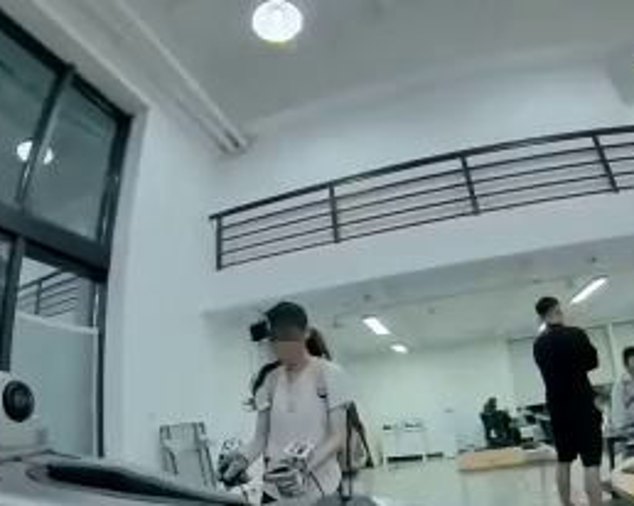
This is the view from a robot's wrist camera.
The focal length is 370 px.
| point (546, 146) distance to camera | 3.75 m |
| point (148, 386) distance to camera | 3.20 m |
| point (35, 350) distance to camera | 2.56 m |
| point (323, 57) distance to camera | 5.01 m |
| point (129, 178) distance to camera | 3.84 m |
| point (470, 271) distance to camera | 3.64 m |
